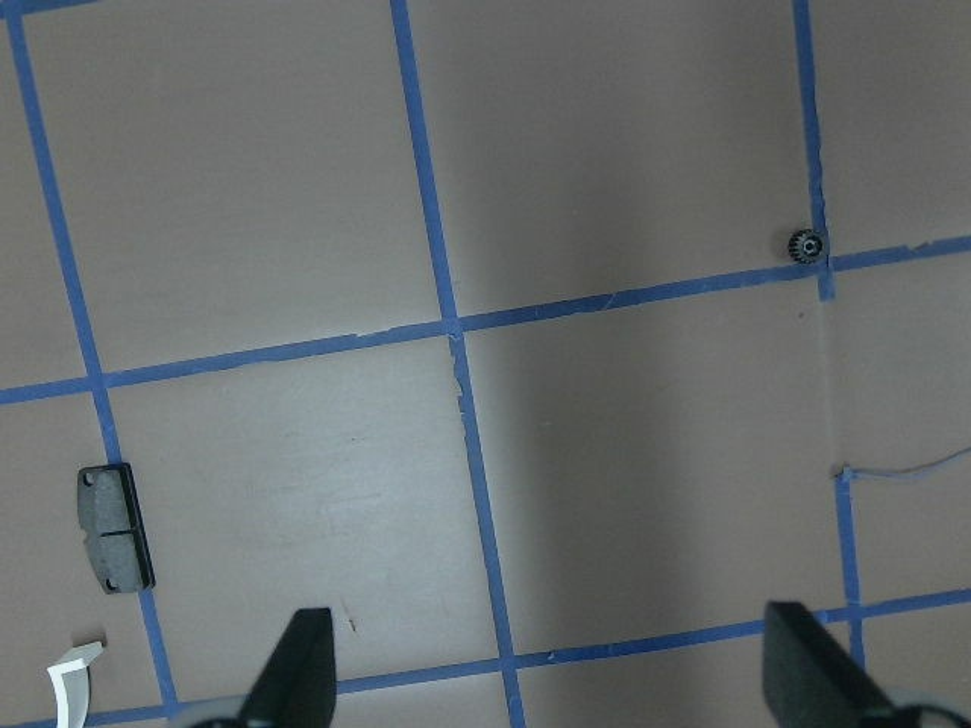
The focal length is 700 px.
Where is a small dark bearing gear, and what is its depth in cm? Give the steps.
Location: (807, 246)
Edge pixels: (788, 246), (826, 246)
Apparent span = 826 - 788 = 38 px
Real span ≈ 2.4 cm
Distance = focal length × real span / apparent span = 700 × 2.4 / 38 = 44.2 cm
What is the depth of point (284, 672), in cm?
11.9
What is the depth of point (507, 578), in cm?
48.5
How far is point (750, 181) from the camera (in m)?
0.445
